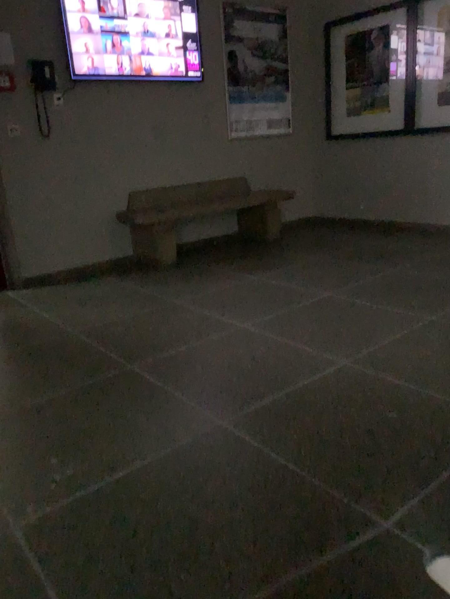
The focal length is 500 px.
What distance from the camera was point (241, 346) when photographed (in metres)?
2.42

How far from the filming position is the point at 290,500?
136cm

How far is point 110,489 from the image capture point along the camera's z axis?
1461mm

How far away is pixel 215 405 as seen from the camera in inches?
74.5

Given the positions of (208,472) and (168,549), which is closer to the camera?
(168,549)

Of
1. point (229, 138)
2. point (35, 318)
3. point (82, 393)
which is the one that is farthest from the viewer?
point (229, 138)

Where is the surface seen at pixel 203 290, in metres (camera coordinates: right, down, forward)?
(-0.14, -0.02, 3.37)

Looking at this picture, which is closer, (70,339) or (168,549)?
(168,549)

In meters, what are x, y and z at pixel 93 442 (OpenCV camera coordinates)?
(-0.45, 0.51, 1.71)

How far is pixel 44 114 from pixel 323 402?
310cm

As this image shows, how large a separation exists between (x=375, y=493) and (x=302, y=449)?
0.90 feet

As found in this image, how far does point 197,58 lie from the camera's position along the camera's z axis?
14.6 ft

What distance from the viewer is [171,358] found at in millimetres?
2344

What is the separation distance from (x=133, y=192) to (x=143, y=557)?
3.54 meters

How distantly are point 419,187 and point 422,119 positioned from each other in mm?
593

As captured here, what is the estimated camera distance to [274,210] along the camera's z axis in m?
4.79

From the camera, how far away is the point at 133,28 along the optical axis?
401 cm

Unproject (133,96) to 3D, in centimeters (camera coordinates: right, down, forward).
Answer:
(-76, -165, 418)

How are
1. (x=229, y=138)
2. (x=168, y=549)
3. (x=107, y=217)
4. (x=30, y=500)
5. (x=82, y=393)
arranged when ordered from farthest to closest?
(x=229, y=138), (x=107, y=217), (x=82, y=393), (x=30, y=500), (x=168, y=549)

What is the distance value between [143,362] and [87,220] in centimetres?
217

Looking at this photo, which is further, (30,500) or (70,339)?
(70,339)

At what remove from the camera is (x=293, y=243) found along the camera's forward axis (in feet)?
15.3

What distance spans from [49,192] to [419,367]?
3037mm
